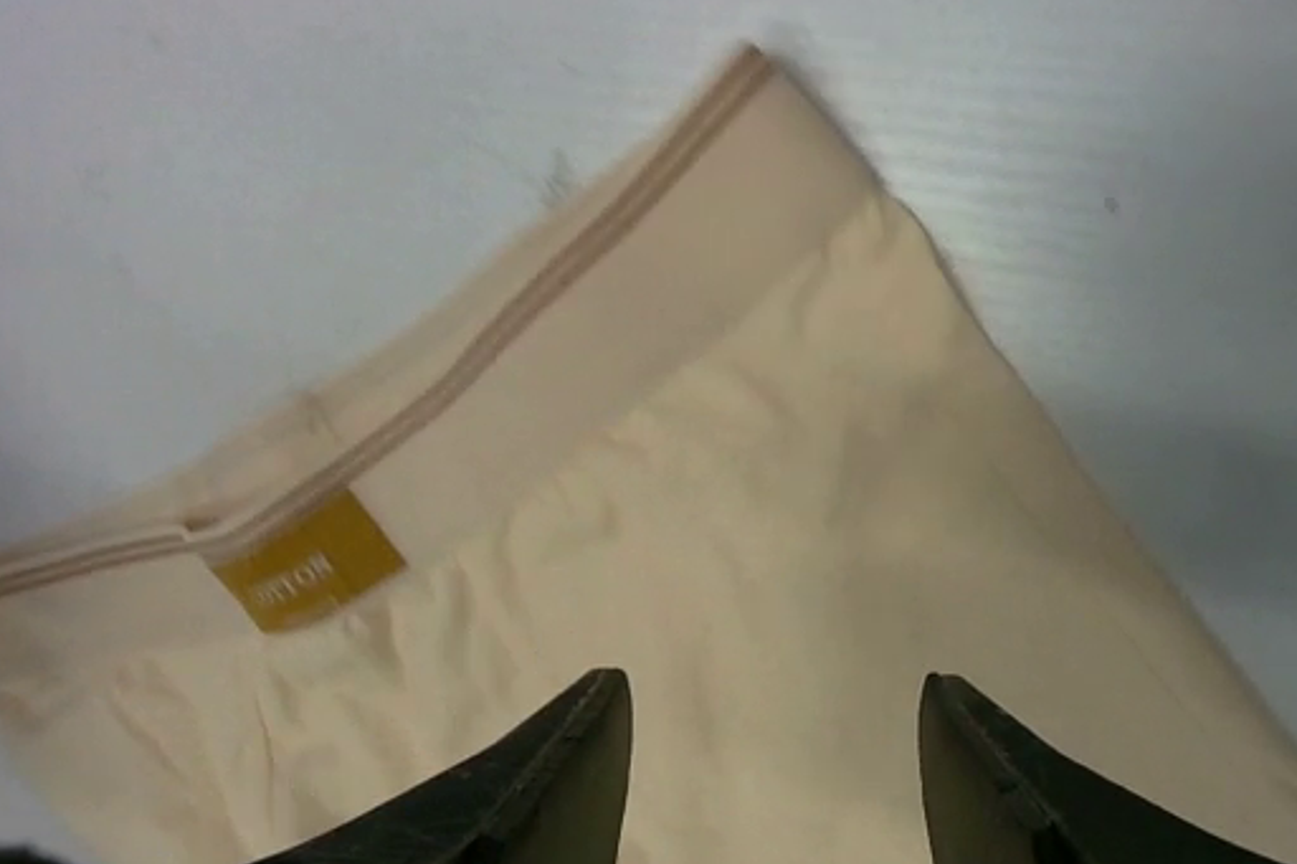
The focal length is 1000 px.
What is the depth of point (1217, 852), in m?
0.080
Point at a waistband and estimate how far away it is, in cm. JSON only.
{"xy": [540, 350], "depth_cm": 22.0}
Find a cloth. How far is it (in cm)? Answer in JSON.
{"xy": [710, 449], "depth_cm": 21.4}
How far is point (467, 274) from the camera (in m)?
0.220
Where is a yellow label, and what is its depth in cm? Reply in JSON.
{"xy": [333, 553], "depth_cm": 24.9}
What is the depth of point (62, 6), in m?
0.233
